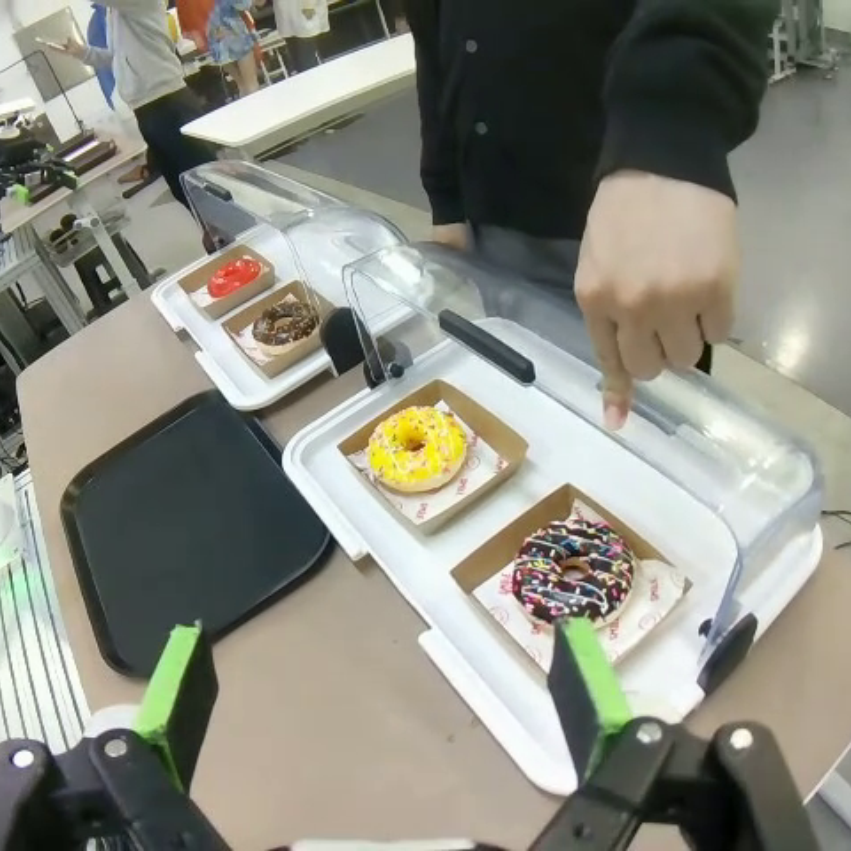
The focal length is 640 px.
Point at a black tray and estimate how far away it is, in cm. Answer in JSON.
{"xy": [188, 527], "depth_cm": 65.8}
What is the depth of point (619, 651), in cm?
41.7
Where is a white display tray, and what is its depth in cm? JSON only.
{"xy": [571, 451], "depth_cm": 57.2}
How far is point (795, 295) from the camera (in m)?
1.760
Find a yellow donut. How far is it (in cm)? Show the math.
Pixel: (417, 451)
Edges: (369, 449), (465, 449)
Apparent size = 465 - 369 = 96 px
Real size: about 9.0 cm
Depth = focal length * real size / apparent size = 640 * 9.0 / 96 = 60.0 cm
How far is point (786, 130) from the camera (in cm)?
253.1
